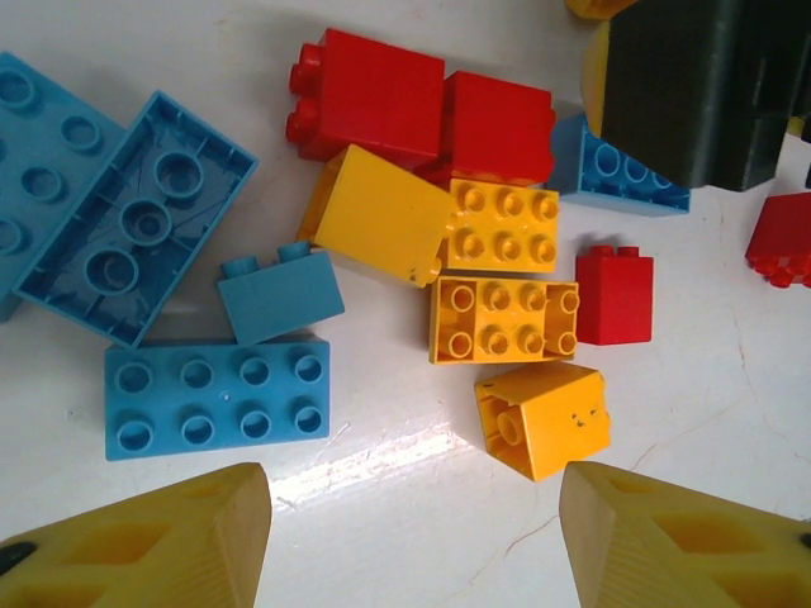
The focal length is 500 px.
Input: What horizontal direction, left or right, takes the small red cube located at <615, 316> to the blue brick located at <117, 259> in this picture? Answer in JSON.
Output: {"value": "left"}
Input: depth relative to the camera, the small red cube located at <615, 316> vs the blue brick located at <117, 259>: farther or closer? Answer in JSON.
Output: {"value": "farther"}
